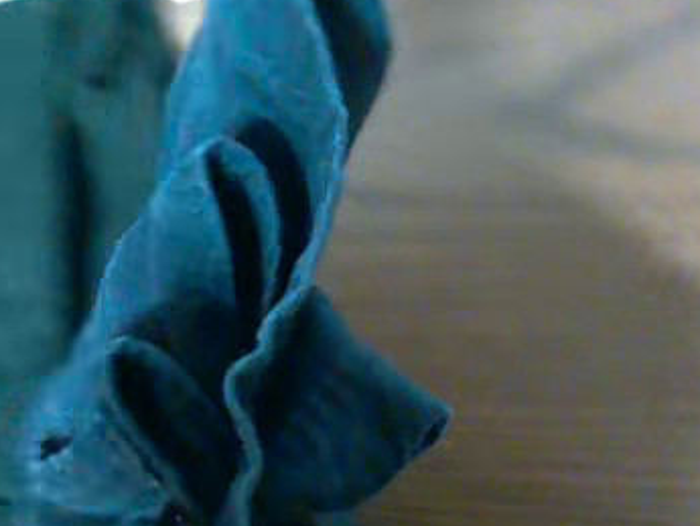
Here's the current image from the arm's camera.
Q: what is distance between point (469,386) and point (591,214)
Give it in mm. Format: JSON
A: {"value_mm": 81}
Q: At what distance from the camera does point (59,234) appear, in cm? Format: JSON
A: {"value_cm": 26.5}
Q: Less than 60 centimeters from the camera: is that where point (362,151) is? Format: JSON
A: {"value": true}
